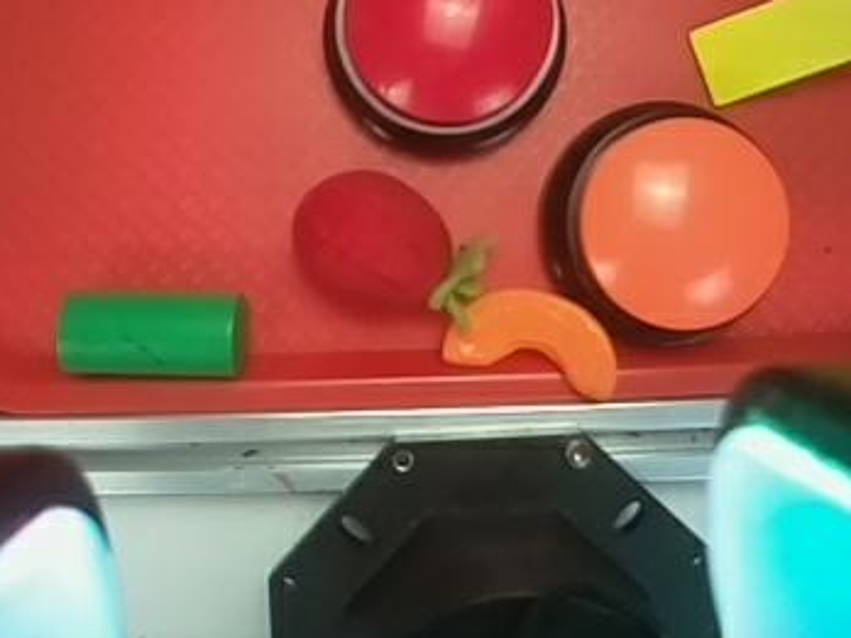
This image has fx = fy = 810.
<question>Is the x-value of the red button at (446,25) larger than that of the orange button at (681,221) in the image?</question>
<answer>no</answer>
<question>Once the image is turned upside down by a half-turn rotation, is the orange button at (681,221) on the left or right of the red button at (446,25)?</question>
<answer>left</answer>
